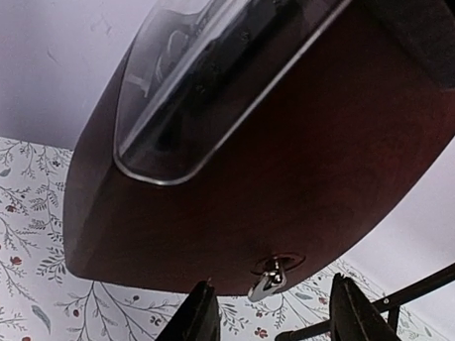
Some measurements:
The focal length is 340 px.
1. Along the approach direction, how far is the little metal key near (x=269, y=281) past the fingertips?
Approx. 0.010 m.
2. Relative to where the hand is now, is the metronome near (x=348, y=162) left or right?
It's right for the metronome near (x=348, y=162).
